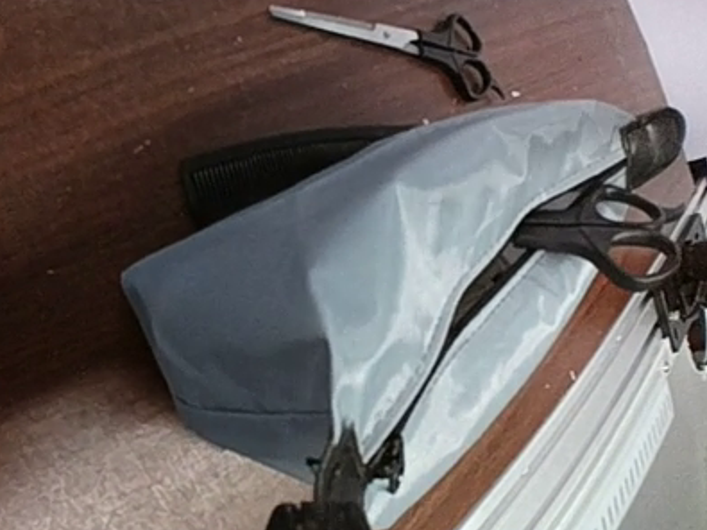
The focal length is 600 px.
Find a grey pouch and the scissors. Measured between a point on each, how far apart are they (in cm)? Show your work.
Grey pouch: pixel (308, 317), depth: about 11.9 cm
Scissors: pixel (451, 45), depth: about 32.3 cm
Gap in the image plane: about 14.2 cm
Depth gap = 32.3 - 11.9 = 20.4 cm
Distance = sqrt(gap in the image plane^2 + depth gap^2) = sqrt(14.2^2 + 20.4^2) = 24.9 cm
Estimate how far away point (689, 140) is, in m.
0.65
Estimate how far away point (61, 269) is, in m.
0.18
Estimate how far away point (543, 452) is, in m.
0.32
